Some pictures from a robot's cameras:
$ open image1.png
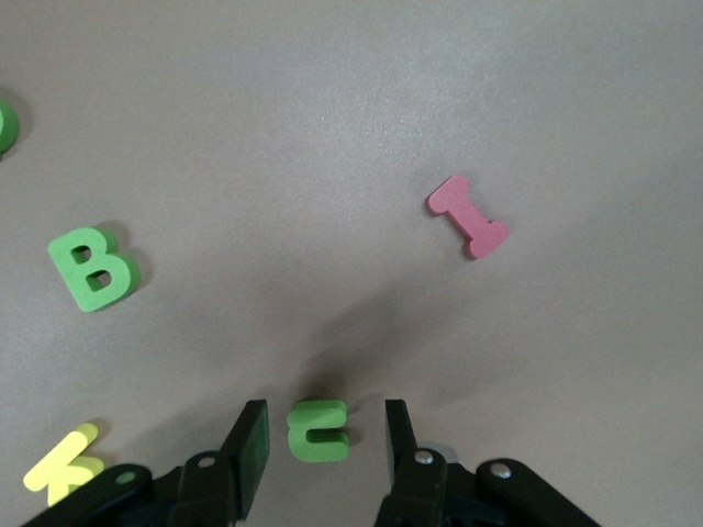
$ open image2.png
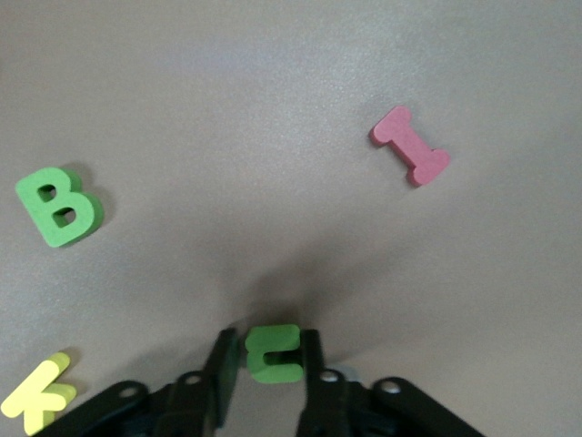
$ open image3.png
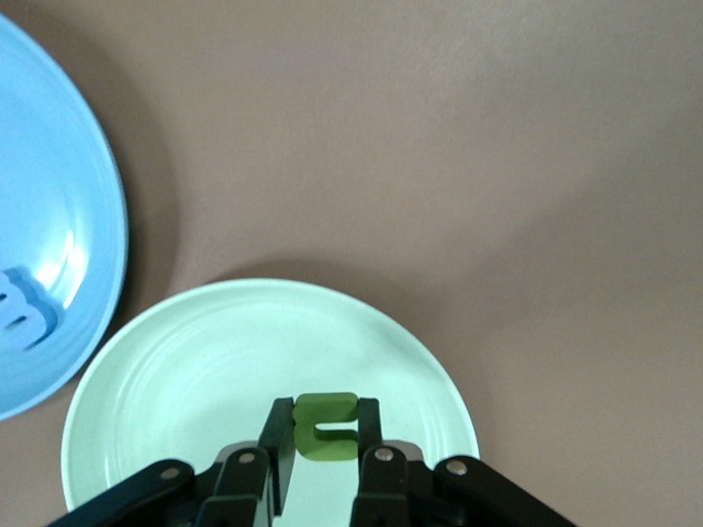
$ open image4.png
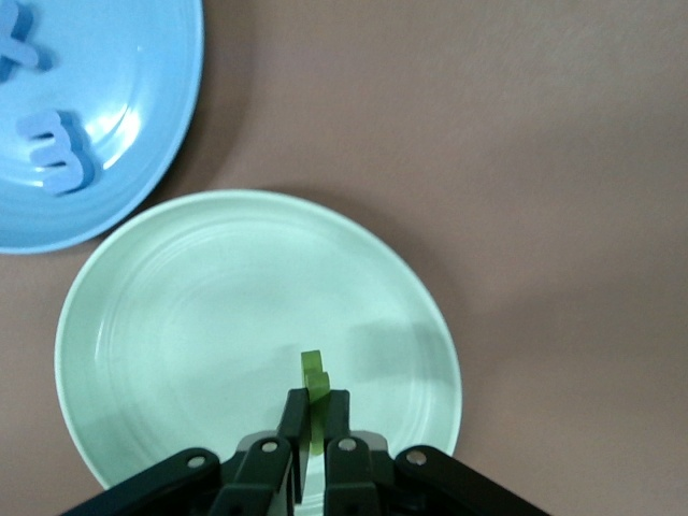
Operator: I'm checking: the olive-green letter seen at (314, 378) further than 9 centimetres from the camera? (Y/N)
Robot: Y
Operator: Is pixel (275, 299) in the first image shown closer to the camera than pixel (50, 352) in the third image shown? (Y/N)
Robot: Y
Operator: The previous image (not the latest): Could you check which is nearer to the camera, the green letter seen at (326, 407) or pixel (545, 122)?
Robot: the green letter seen at (326, 407)
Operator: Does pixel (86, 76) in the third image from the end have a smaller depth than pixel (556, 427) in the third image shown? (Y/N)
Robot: Y
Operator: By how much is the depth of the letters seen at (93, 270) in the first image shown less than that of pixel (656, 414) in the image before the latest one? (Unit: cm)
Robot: 5.5 centimetres
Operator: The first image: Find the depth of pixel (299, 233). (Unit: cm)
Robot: 16.9 centimetres
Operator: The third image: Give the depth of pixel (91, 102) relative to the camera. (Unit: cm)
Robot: 20.1 centimetres
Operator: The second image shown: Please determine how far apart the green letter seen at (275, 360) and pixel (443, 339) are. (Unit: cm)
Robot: 7.6 centimetres
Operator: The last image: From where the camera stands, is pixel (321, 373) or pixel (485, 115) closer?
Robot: pixel (321, 373)
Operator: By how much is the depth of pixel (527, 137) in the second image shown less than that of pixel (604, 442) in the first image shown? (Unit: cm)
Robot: 3.3 centimetres
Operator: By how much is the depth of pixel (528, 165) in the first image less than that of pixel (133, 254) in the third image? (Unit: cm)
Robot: 4.6 centimetres
